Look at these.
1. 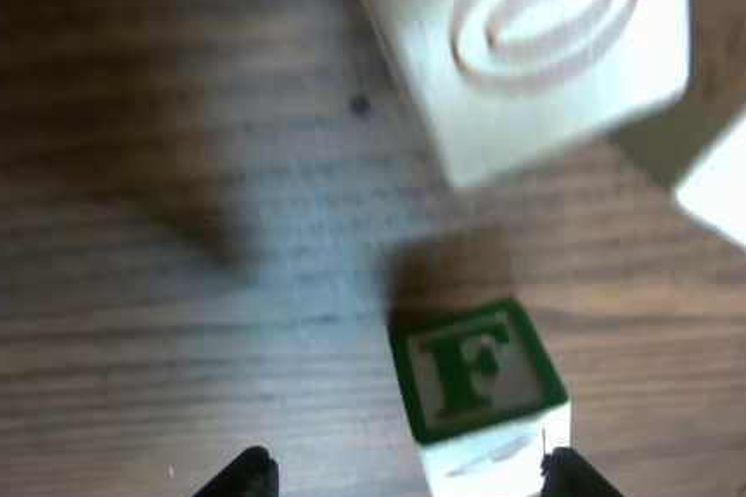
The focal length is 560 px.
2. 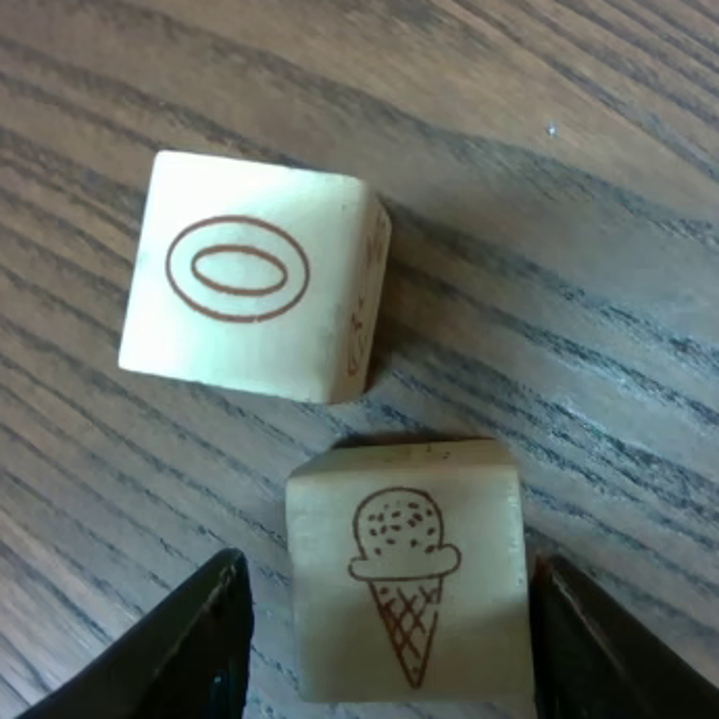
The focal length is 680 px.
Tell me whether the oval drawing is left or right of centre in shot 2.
left
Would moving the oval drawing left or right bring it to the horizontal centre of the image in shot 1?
left
